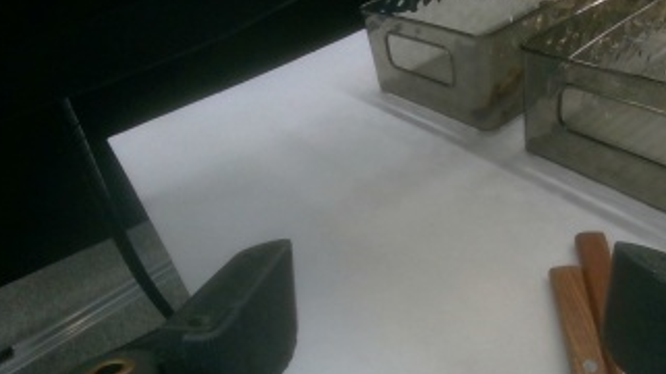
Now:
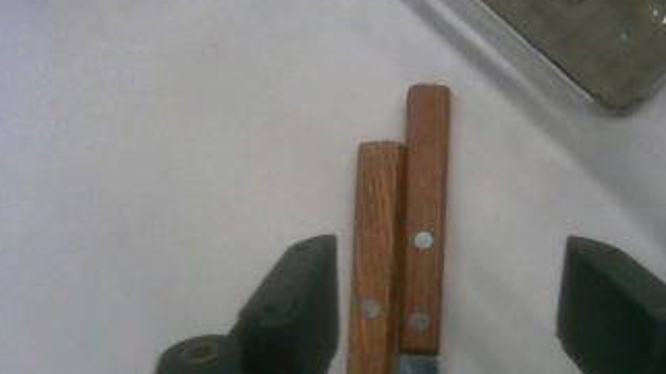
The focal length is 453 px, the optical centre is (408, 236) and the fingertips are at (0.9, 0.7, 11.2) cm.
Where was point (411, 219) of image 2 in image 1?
[603, 309]
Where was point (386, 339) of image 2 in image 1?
out of view
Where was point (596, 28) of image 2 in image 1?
out of view
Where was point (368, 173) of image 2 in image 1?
[562, 284]
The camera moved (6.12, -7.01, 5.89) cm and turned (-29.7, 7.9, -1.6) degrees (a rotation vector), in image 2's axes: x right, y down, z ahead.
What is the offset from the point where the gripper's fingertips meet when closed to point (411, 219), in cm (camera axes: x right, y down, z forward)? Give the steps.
Match in image 1: (603, 309)
Lens distortion: small
Without the rotation = (603, 309) rotated by (29.7, -7.9, 1.6) degrees = (541, 73)
Shift in y = 73 - 219 = -146 px
Pixels from centre = 73 - 236 = -163 px
Depth = (focal length * move down - pixels from centre * move ahead) / shift = (453 * (-7.01) - (-163) * 5.89) / (-146) = (-3175.53 - (-960.07)) / (-146) = -2215.46 / (-146) = 15.2 cm
Right of the camera = (x - centre x) * depth / focal length = (411 - 408) * 15.2 / 453 = 0.1 cm
Down from the camera = (y - centre y) * depth / focal length = (219 - 236) * 15.2 / 453 = -0.6 cm
From the fingertips = (right, down, depth) - fingertips = (0.1, -0.6, 15.2) - (0.9, 0.7, 11.2) = (-0.8, -1.3, 4.0) cm
If I closed now, would that point be between the fingertips? no
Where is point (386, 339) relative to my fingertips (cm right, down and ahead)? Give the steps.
Match in image 1: out of view, so can't triangulate
Depth by eye ~ 13.9 cm
Right of the camera = (x - centre x) * depth / focal length = (386 - 408) * 13.9 / 453 = -0.7 cm
Down from the camera = (y - centre y) * depth / focal length = (339 - 236) * 13.9 / 453 = 3.2 cm
From the fingertips = (right, down, depth) - fingertips = (-0.7, 3.2, 13.9) - (0.9, 0.7, 11.2) = (-1.6, 2.5, 2.7) cm
If I closed now, would that point be between the fingertips? no
